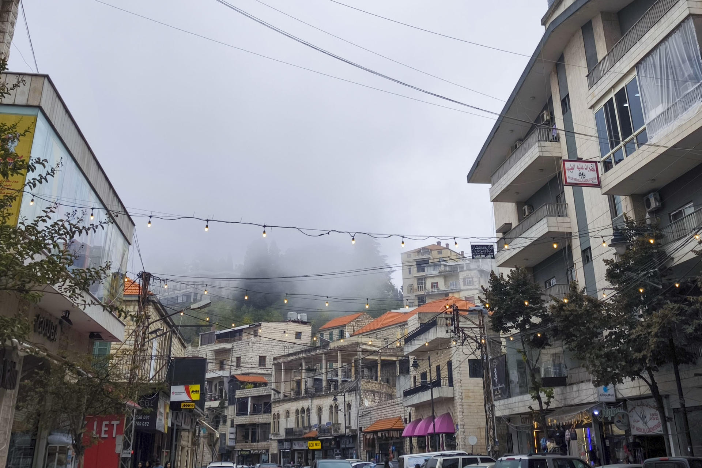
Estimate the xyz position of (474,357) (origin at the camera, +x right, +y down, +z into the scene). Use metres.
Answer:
(8.39, 8.44, 39.12)

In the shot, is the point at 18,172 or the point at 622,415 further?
the point at 622,415

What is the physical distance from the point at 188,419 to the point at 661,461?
1642 inches

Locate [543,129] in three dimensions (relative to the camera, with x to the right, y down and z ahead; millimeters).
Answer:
(9772, -5318, 29141)

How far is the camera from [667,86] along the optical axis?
61.5 ft

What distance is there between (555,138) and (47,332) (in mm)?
23400

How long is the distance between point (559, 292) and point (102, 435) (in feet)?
70.3

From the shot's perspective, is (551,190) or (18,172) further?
(551,190)

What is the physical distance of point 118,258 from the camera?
70.3 feet

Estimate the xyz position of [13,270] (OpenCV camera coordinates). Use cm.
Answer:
(-503, 54, 855)

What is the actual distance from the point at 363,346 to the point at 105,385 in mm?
48818

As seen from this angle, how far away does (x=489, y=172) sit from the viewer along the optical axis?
123ft

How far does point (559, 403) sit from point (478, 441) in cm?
1186

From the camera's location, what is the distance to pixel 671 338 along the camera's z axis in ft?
56.4

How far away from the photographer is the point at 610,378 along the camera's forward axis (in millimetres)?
19031

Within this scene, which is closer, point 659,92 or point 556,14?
point 659,92

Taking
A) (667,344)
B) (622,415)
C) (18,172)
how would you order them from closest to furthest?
(18,172), (667,344), (622,415)

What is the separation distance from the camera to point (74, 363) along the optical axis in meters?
14.3

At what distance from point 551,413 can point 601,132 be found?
44.4 feet

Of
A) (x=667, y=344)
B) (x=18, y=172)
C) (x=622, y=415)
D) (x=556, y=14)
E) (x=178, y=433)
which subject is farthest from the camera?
(x=178, y=433)

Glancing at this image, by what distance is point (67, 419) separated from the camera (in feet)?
63.4

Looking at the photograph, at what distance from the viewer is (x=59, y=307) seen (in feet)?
53.4

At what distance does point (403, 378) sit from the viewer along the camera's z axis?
164ft
